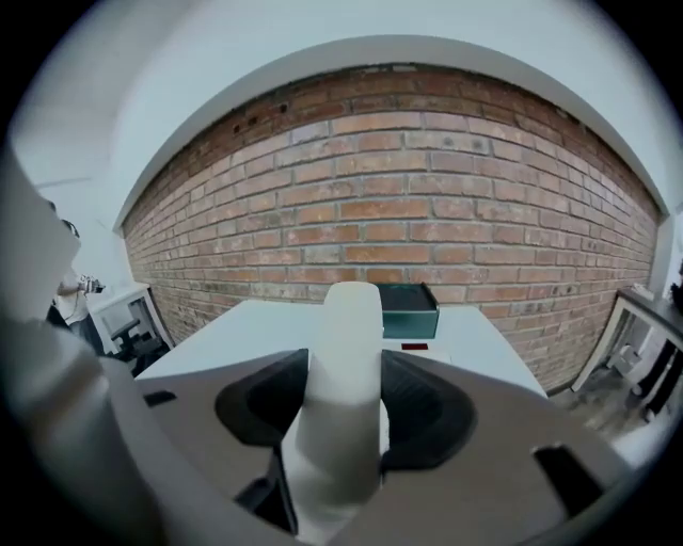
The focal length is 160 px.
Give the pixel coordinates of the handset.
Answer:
(345, 351)

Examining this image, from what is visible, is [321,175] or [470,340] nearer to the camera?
[470,340]

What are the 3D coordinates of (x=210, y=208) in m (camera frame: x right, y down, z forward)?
(-0.535, -0.257, 0.508)

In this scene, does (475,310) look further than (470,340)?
Yes

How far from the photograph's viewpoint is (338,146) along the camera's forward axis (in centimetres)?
36.6

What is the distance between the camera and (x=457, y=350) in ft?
0.914

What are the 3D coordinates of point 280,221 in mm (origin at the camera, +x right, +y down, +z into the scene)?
(-200, -159, 464)

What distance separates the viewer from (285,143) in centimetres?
38.6

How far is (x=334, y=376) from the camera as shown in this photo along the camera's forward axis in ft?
0.274

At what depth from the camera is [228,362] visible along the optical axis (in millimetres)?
284

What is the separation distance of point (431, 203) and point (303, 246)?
0.376 metres

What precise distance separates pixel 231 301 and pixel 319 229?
1.737 feet

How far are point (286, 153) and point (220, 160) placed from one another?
30.4 cm

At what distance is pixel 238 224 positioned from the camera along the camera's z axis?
499 mm

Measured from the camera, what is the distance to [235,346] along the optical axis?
33.4 cm

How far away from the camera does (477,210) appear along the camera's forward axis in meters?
0.342

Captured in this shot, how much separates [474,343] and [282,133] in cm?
75.1

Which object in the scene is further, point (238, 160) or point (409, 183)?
point (238, 160)
